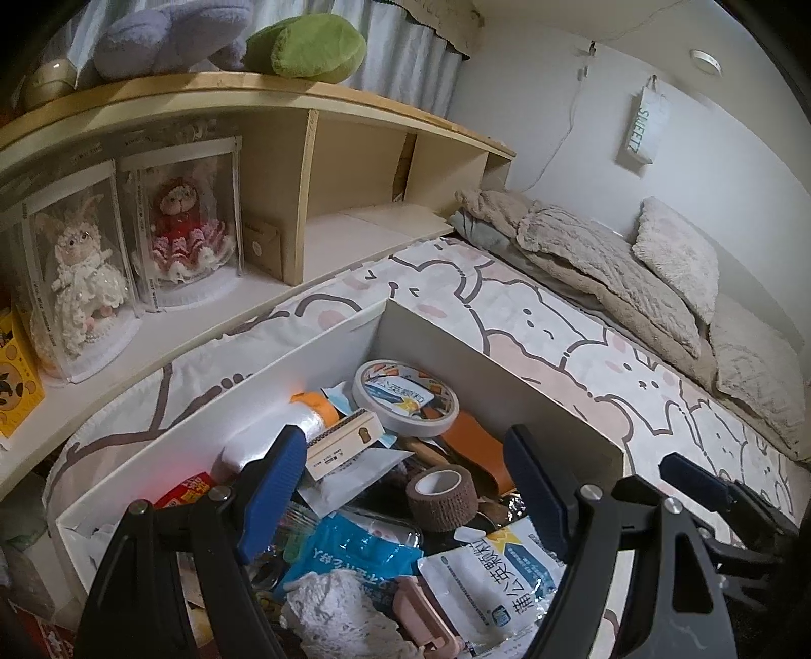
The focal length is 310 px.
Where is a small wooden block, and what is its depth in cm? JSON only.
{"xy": [344, 443], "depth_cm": 18.5}
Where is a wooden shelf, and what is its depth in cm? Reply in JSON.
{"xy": [304, 213], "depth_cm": 36.2}
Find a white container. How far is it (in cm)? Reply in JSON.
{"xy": [324, 350], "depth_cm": 22.8}
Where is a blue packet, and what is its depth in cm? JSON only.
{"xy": [355, 552], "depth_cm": 14.1}
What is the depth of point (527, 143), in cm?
95.9
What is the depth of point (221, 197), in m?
0.33
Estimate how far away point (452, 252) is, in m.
0.71
